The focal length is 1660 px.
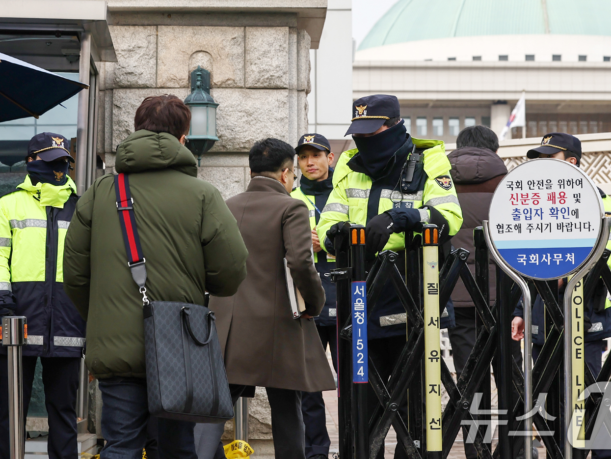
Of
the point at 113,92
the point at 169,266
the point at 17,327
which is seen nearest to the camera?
the point at 169,266

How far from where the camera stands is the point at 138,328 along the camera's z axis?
6.91 meters

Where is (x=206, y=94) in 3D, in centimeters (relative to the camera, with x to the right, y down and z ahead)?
(-73, -100, 1234)

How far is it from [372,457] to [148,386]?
5.62ft

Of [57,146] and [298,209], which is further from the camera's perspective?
[57,146]

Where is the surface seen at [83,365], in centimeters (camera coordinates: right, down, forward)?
(-160, 98, 1196)

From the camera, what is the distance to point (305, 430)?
1059 cm

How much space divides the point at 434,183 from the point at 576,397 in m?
1.39

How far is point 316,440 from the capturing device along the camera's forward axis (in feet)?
34.8

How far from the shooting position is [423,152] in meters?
8.69

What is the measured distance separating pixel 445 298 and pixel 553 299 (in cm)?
56

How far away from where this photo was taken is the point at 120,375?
6.94 m

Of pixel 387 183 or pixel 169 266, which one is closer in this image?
pixel 169 266

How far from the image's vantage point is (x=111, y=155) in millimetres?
12592

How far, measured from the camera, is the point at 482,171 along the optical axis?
10863 millimetres

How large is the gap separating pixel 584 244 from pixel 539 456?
17.9 ft

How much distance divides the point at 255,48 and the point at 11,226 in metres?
3.35

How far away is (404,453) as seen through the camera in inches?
330

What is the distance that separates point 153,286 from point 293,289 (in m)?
1.73

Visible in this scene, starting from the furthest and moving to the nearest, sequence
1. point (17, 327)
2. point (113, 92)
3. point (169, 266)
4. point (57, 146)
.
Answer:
point (113, 92)
point (57, 146)
point (17, 327)
point (169, 266)

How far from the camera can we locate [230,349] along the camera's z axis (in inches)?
339

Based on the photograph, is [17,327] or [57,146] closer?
[17,327]

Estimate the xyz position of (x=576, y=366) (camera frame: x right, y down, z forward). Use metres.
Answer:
(1.26, 0.63, 7.68)
